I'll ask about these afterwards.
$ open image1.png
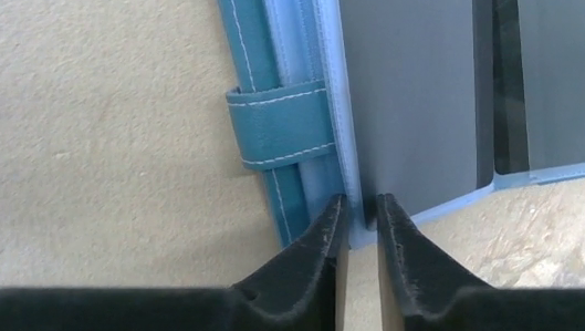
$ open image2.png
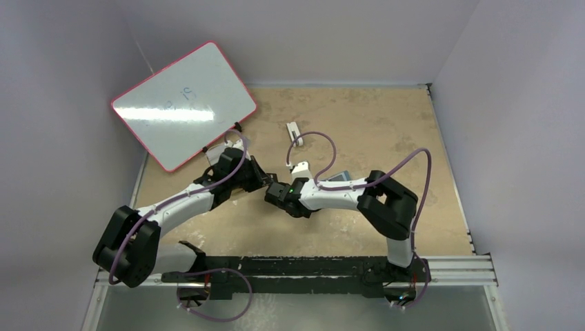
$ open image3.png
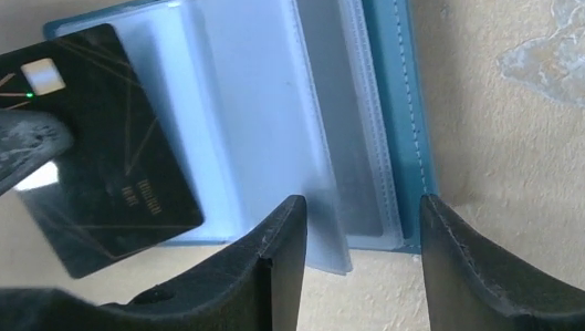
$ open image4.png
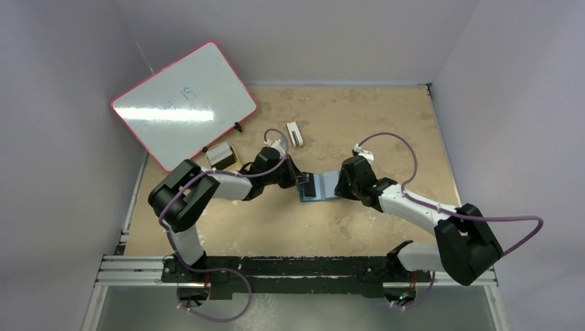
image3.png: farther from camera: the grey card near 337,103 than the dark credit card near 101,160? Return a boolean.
False
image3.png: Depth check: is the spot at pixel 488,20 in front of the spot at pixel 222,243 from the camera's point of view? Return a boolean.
True
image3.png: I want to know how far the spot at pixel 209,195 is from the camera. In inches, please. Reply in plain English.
That's 7.9 inches.
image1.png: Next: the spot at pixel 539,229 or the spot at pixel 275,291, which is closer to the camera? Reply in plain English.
Going with the spot at pixel 275,291.
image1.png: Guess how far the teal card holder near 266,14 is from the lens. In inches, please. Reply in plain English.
Depth: 5.1 inches.
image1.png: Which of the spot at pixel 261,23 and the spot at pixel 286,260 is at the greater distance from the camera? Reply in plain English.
Looks like the spot at pixel 261,23.
